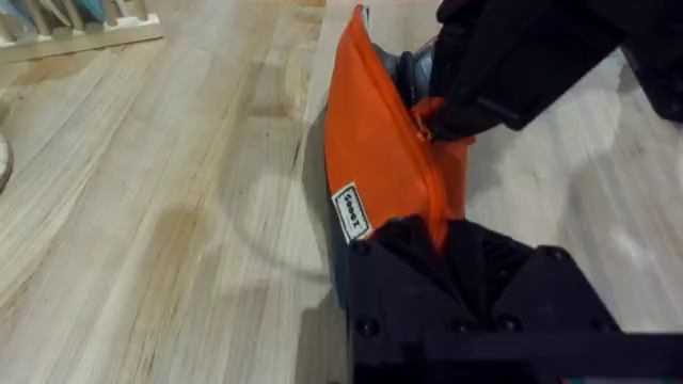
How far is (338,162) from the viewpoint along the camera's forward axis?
0.257 m

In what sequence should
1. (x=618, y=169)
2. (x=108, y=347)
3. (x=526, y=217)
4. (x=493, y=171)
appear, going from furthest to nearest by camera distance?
(x=618, y=169) > (x=493, y=171) > (x=526, y=217) > (x=108, y=347)

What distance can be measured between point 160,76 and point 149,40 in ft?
0.167

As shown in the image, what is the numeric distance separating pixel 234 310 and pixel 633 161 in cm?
39.2

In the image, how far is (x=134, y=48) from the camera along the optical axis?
35.0 cm

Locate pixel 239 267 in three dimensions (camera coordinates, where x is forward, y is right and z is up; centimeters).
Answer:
(25.2, -6.4, -4.6)

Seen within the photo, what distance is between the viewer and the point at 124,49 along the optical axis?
1.137ft

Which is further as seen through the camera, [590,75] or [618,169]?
[590,75]

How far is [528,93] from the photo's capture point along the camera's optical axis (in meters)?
0.163

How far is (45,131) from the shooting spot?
28.5 cm

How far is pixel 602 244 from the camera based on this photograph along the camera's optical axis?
31.3 cm

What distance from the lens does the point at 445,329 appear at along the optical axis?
4.08 inches

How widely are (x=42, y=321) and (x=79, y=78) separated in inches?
7.94

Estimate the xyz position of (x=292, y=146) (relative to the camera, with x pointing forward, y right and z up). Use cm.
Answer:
(31.6, -3.7, 4.0)

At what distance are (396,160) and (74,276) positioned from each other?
7.99 inches

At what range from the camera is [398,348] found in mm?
100

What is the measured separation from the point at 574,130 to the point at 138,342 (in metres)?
0.417

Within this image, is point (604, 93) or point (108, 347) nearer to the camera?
point (108, 347)

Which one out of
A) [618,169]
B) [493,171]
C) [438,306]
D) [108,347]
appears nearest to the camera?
[438,306]

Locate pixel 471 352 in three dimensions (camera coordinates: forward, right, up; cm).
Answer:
(8.9, 3.0, -3.6)

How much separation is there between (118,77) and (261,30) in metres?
0.144

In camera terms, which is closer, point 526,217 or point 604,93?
point 526,217

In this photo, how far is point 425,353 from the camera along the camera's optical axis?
91 mm
